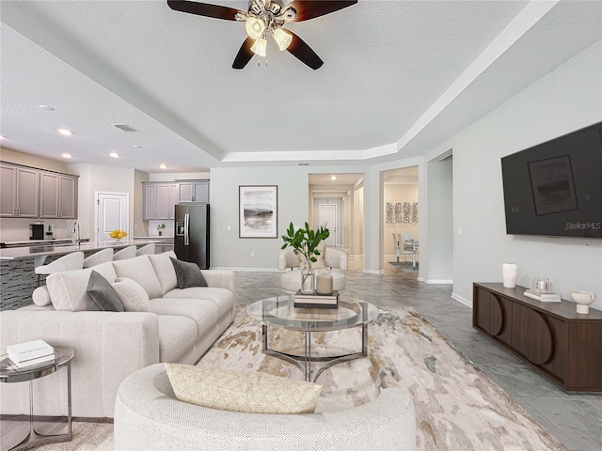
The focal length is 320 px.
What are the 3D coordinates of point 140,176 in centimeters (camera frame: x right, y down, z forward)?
(-434, -134, 855)

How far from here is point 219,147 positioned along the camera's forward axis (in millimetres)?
6691

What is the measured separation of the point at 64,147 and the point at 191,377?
22.3 feet

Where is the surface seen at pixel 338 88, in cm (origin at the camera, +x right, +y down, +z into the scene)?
(44, -162, 375)

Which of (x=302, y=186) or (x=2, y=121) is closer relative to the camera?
(x=2, y=121)

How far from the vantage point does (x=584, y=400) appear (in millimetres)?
2121

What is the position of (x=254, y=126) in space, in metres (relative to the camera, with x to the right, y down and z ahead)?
(-0.76, -1.63, 5.19)

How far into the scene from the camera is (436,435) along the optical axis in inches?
68.1

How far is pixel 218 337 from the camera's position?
3168 mm

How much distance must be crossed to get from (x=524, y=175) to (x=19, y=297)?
18.4 ft

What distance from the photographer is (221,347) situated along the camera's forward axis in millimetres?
2945

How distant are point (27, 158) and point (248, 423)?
8.12 m

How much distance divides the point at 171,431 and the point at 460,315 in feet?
13.7

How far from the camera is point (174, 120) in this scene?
4.84 metres

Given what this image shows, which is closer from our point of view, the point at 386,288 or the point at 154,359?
the point at 154,359

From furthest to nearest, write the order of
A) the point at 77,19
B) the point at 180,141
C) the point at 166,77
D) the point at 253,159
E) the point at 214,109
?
the point at 253,159 > the point at 180,141 > the point at 214,109 > the point at 166,77 > the point at 77,19

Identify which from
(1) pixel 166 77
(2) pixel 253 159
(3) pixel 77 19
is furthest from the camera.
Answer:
(2) pixel 253 159

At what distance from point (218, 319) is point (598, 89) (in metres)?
3.71

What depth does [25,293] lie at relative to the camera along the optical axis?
12.0 ft

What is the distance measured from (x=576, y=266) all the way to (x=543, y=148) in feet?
3.43

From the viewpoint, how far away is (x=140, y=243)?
19.2 ft

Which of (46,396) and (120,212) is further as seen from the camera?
(120,212)

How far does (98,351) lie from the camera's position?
1.80 meters
